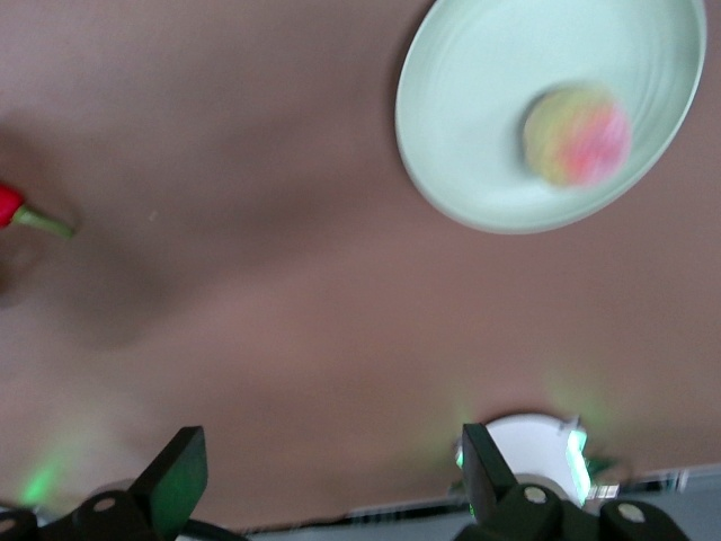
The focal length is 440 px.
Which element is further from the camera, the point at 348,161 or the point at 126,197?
the point at 126,197

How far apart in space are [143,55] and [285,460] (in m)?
0.611

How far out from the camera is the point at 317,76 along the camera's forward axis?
35.1 cm

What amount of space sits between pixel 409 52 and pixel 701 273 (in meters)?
0.388

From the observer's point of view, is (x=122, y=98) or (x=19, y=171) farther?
(x=19, y=171)

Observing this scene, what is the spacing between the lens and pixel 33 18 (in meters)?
0.333

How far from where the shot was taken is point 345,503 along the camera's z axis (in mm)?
804

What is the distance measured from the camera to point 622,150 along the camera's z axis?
31.4cm

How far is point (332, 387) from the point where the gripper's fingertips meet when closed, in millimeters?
442

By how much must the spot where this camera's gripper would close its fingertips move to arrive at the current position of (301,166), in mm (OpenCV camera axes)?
(-46, -157, 235)

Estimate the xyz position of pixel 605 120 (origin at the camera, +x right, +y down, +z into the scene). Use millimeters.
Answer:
(171, -107, 305)

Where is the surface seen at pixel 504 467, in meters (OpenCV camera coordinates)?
(0.039, 0.054, 0.119)

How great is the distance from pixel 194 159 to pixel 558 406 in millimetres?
558

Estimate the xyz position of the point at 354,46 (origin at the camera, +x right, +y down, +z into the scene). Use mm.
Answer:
(-7, -175, 337)

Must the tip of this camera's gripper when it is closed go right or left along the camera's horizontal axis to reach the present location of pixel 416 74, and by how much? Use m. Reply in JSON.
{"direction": "right", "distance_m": 0.052}

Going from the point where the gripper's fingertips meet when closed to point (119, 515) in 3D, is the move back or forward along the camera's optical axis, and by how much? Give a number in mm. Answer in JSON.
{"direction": "back", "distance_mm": 66}

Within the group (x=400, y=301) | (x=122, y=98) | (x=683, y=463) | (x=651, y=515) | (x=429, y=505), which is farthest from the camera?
(x=429, y=505)

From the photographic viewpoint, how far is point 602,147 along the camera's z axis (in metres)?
0.310

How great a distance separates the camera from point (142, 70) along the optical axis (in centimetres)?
35.3

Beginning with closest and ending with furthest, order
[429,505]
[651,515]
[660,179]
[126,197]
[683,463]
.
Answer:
[651,515], [660,179], [126,197], [683,463], [429,505]

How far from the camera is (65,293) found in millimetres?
505

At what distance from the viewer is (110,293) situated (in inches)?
19.82

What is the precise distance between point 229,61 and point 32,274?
13.70 inches

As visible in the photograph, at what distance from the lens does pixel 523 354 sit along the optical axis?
1.778ft

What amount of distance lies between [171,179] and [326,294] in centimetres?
19.8

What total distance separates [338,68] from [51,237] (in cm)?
35.2
